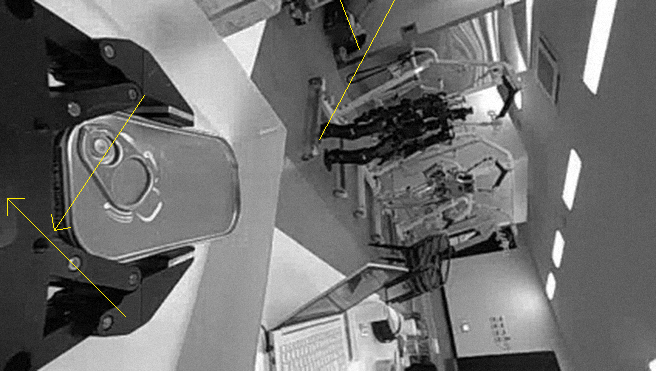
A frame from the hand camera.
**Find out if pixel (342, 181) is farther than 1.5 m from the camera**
Yes.

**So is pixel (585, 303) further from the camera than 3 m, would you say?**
Yes.

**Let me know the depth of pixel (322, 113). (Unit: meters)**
3.31 m.

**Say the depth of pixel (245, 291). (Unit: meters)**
0.32 m.

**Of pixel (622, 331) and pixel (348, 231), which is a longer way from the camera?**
Pixel (622, 331).

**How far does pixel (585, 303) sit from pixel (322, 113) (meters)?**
5.02 m.

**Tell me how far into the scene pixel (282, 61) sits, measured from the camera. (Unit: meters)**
3.04 m.

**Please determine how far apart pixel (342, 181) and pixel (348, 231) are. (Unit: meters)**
0.53 m.

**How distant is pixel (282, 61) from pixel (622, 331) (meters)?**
5.15 m.

